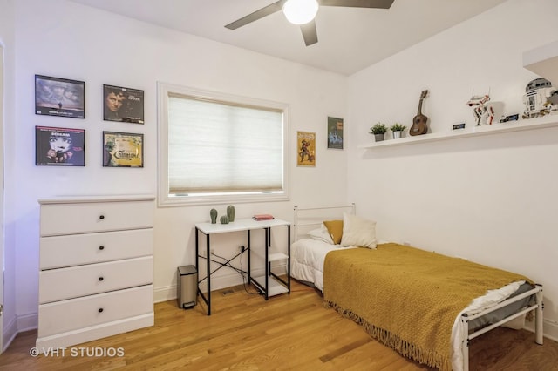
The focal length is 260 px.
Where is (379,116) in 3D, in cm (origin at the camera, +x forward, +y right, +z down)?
(346, 134, -92)

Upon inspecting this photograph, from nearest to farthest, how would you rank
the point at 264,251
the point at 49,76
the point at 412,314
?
the point at 412,314, the point at 49,76, the point at 264,251

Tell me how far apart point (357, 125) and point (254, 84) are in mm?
1614

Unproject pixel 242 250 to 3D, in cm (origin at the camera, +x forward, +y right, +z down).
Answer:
(304, -42, 76)

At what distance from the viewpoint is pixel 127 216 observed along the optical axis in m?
2.08

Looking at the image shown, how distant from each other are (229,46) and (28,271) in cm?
284

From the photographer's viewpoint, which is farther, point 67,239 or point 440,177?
point 440,177

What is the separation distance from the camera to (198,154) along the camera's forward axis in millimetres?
2820

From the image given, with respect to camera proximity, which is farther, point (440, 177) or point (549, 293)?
point (440, 177)

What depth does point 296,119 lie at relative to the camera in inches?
134

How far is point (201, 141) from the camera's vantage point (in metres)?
2.83

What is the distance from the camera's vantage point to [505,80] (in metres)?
2.29

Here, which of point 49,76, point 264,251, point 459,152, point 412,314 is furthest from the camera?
point 264,251

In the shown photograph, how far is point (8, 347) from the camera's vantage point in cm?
187

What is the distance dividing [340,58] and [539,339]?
329cm

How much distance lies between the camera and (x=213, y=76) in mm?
2859

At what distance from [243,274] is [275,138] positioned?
1.72 m

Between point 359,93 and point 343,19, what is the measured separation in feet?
4.58

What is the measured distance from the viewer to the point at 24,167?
6.87ft

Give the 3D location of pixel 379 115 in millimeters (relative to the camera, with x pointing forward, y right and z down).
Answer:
(3457, 1343, -936)

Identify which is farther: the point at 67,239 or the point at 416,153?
the point at 416,153

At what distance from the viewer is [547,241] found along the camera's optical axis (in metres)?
2.06

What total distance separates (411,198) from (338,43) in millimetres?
1972
